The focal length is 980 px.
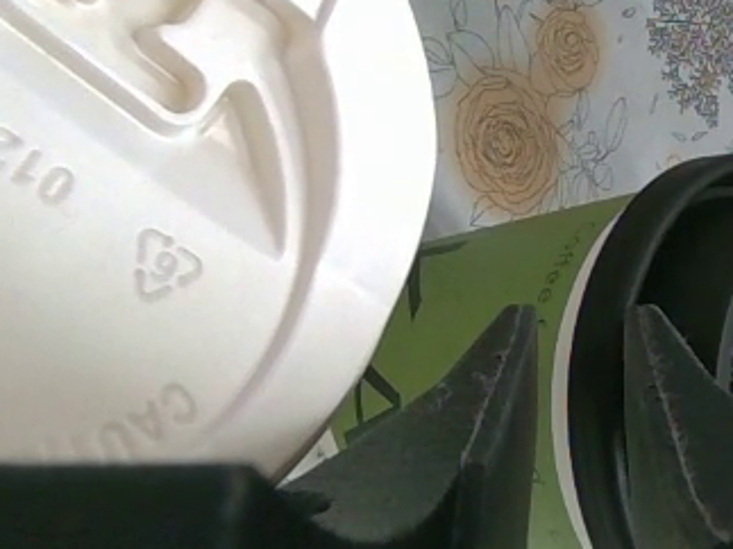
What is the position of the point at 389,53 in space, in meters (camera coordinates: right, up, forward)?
(0.003, 0.024, 0.106)

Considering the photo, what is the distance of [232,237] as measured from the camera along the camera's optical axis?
0.338ft

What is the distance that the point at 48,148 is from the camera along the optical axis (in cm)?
9.4

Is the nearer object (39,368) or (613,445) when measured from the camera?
(39,368)

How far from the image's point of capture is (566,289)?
161 mm

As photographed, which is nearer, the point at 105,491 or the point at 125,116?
the point at 105,491

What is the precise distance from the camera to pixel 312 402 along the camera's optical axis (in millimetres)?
106

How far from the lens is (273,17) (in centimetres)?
10.4

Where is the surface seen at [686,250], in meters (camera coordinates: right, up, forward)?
(0.053, 0.004, 0.157)

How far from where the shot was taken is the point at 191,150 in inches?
4.02

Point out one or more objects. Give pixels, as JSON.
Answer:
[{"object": "green wall", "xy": [484, 296]}]

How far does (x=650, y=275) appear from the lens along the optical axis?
15.7cm

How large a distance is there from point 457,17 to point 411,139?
6.88 inches

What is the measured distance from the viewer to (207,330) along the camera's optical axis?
0.329ft

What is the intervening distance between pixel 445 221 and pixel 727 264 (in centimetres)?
12.3

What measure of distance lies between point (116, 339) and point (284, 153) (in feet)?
0.080
